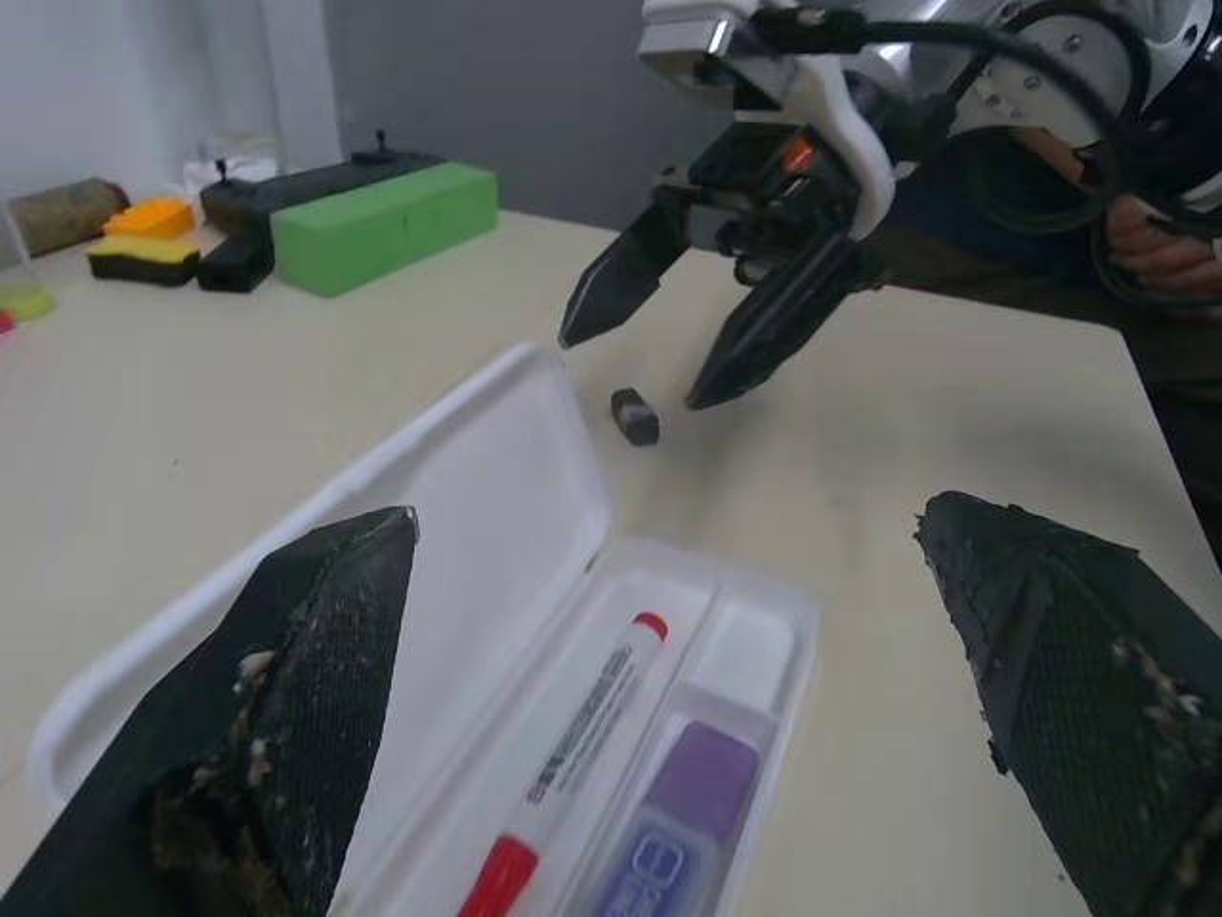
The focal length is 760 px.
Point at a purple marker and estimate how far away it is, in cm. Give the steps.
Location: (680, 831)
Edge pixels: (636, 814), (723, 858)
Size in the image = √((723 - 636)² + (858 - 814)²) = 97 px
Physical size ≈ 2.8 cm
Depth = focal length × physical size / size in the image = 760 × 2.8 / 97 = 21.9 cm
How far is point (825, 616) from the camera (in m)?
0.302
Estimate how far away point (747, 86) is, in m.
0.232
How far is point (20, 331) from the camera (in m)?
0.466
